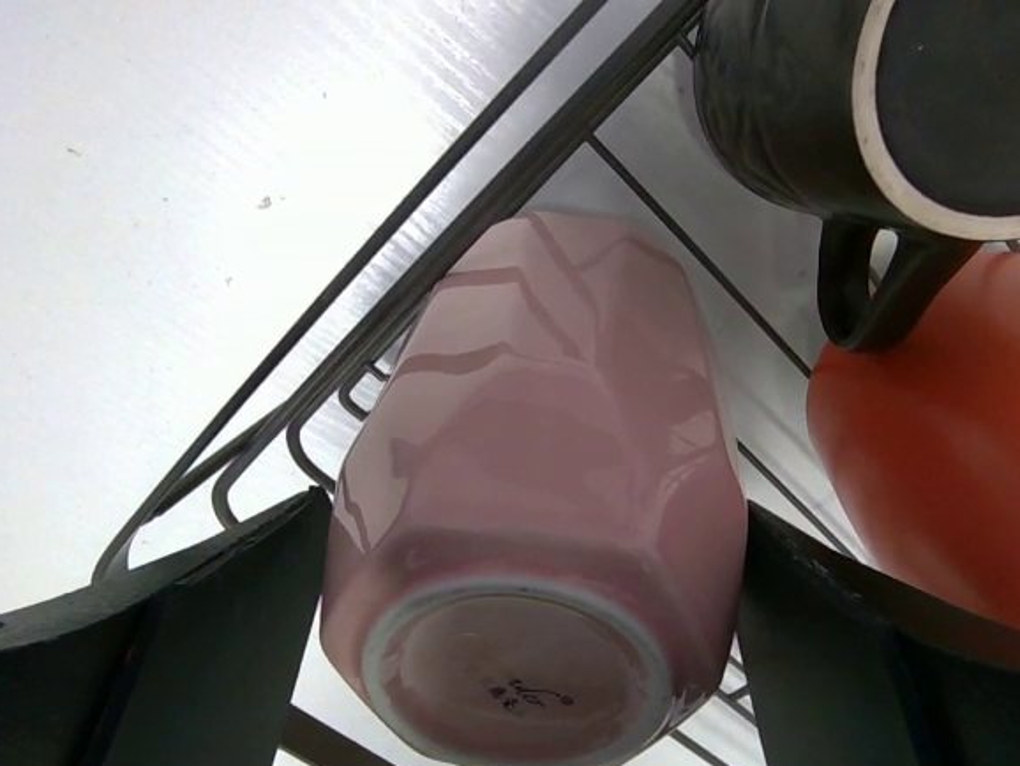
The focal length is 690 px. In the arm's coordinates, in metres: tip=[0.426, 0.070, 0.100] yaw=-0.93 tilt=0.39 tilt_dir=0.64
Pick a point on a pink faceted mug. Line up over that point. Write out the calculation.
Pink faceted mug: at (540, 525)
Where the gripper would land: (524, 510)
Gap right in the picture ≈ 0.004 m
Gap up in the picture ≈ 0.026 m, ignoring height (the point only appears below the landing spot because of the viewpoint)
Picture right, in the arm's axes = (cos(yaw), sin(yaw)) = (cos(-0.93), sin(-0.93)) = (0.598, -0.802)
Picture up, in the arm's axes = (-sin(yaw), cos(yaw)) = (0.802, 0.598)
Move = gap right × picture right + gap up × picture up = 0.004 × (0.598, -0.802) + 0.026 × (0.802, 0.598) = (0.023, 0.012) m
Target = tip + move = (0.426, 0.070) + (0.023, 0.012) = (0.449, 0.082) m
Distance to move = √(0.023² + 0.012²) = 0.026 m
Lined up already (within 0.02 m)? 0.026 ≥ 0.02, so no
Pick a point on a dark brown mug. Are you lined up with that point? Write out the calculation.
Dark brown mug: at (952, 124)
Where the gripper would land: (524, 510)
Gap right in the picture ≈ 0.061 m
Gap up in the picture ≈ 0.078 m
Picture right, in the arm's axes = (cos(yaw), sin(yaw)) = (cos(-0.93), sin(-0.93)) = (0.598, -0.802)
Picture up, in the arm's axes = (-sin(yaw), cos(yaw)) = (0.802, 0.598)
Move = gap right × picture right + gap up × picture up = 0.061 × (0.598, -0.802) + 0.078 × (0.802, 0.598) = (0.099, -0.002) m
Target = tip + move = (0.426, 0.070) + (0.099, -0.002) = (0.525, 0.068) m
Distance to move = √(0.099² + (-0.002)²) = 0.099 m
Lined up (within 0.02 m)? 0.099 ≥ 0.02, so no
